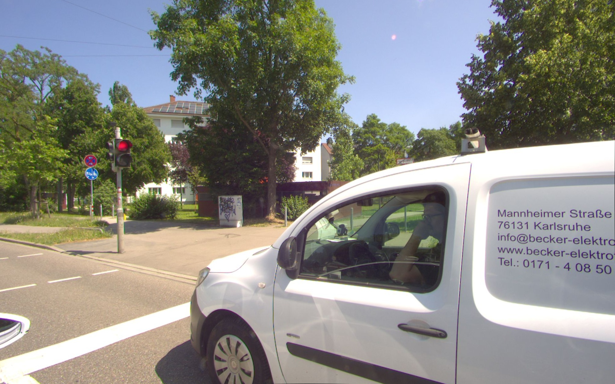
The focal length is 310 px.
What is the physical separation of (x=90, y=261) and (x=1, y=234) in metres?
8.50

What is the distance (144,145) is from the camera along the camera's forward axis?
98.4ft

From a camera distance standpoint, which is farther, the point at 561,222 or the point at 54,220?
the point at 54,220

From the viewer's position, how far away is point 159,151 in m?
29.6

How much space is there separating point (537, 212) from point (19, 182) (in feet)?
148

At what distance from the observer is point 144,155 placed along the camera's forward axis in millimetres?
29257

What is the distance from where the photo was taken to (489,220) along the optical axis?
1.50 m

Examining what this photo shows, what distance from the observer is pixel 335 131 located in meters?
18.6

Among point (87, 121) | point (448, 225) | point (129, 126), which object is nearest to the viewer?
point (448, 225)

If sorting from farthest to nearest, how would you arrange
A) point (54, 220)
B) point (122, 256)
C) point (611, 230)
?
point (54, 220) > point (122, 256) > point (611, 230)

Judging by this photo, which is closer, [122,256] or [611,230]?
[611,230]

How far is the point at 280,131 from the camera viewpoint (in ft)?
50.6

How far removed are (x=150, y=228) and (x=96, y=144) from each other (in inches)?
928

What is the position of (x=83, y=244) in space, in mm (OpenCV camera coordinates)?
(-7182, 1424, 10047)

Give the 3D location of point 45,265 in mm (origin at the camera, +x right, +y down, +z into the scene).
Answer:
(-6078, 1501, 7297)

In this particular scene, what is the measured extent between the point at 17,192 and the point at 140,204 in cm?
2428

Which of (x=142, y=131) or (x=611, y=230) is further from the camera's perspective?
(x=142, y=131)

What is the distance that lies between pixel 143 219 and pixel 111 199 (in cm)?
950

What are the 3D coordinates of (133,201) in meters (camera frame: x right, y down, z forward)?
(-11.04, 0.25, 19.87)

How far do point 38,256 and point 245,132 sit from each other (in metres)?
9.42

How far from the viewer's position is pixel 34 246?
9996mm

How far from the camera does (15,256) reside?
27.7ft

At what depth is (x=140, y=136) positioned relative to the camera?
30190 mm
